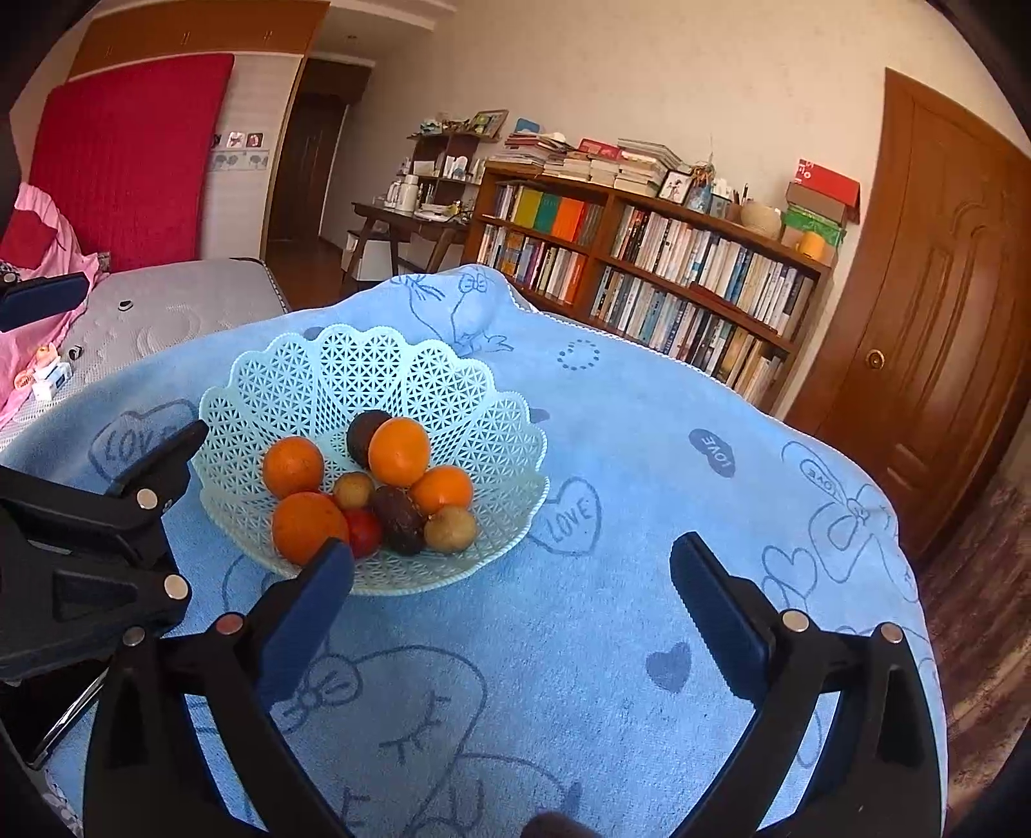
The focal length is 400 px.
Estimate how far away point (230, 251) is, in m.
2.532
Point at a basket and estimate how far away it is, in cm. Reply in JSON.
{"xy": [298, 388], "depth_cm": 25.9}
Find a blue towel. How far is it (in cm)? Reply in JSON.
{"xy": [556, 679], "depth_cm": 17.2}
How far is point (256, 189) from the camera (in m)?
2.407
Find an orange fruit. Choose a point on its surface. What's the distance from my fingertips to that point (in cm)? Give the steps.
Where the fingertips would meet: pixel (514, 534), depth ≈ 12.9 cm
Orange fruit: pixel (399, 446), depth ≈ 21.9 cm
Forward = object depth - fingertip depth = 21.9 - 12.9 = 9.0 cm
Right of the fingertips ≈ -6.5 cm
Down from the fingertips ≈ -2.4 cm
Straight-line distance = sqrt(forward^2 + right^2 + down^2) = sqrt(9.0^2 + (-6.5)^2 + (-2.4)^2) = 11.4 cm
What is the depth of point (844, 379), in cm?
96.5
